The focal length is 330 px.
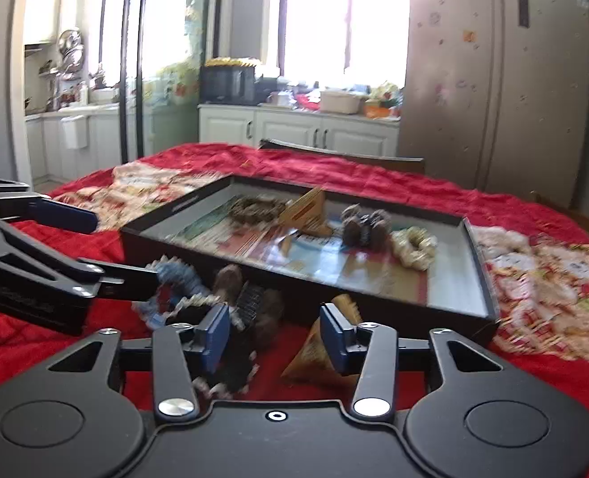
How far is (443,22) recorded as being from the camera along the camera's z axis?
3.658ft

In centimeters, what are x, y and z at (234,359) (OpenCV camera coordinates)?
(-3.3, 6.9, 18.0)

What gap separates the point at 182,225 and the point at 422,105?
1309mm

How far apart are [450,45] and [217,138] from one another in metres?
1.613

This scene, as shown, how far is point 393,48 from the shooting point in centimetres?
193.4

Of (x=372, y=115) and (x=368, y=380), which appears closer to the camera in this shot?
(x=368, y=380)

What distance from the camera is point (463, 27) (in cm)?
109.0

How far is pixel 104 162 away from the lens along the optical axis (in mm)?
2462

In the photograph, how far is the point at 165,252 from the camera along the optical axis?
0.859 feet

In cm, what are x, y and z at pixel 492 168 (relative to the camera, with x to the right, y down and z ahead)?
(89.1, -30.7, 128.0)

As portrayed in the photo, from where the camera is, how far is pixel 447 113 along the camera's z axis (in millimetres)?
1282

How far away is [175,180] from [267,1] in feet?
7.383

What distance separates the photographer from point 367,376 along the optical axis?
6.9 centimetres

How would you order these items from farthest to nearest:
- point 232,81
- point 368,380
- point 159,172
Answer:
point 232,81
point 159,172
point 368,380

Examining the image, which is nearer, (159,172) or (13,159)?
(159,172)

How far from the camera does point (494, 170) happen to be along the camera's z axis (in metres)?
1.279

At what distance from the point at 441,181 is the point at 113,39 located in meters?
3.821

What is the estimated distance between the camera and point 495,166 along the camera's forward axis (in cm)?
127.1

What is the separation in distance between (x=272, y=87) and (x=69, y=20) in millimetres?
3008

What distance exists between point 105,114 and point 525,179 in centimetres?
289.9

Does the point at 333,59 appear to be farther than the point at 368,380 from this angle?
Yes

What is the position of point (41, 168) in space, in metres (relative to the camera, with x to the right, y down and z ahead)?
(-2.871, -0.786, 2.926)

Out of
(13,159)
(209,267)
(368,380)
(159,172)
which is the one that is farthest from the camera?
(13,159)
